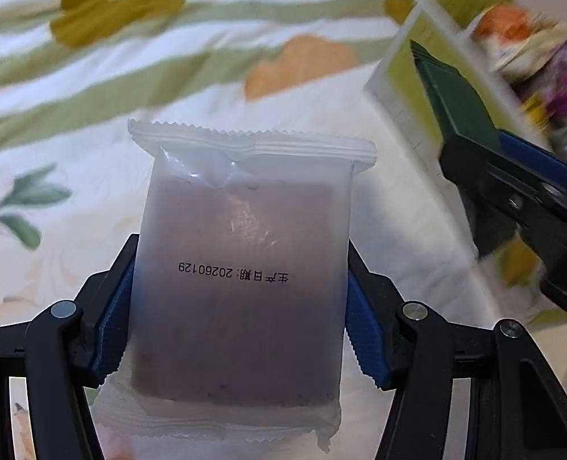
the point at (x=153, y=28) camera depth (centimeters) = 48
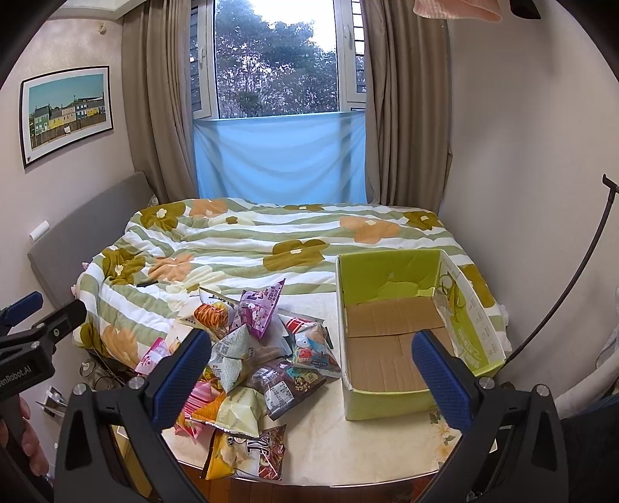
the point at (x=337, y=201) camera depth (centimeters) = 174
